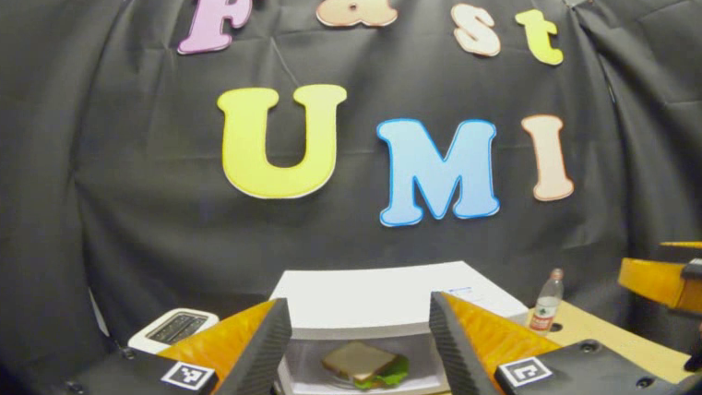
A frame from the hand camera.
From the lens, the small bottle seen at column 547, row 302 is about 561 millimetres away.
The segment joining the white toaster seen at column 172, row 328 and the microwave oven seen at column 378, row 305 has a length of 411 millimetres.
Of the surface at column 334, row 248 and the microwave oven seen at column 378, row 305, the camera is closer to the microwave oven seen at column 378, row 305.
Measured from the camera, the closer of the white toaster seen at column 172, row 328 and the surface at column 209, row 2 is the white toaster seen at column 172, row 328.
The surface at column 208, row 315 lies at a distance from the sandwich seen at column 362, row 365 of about 345 millimetres.
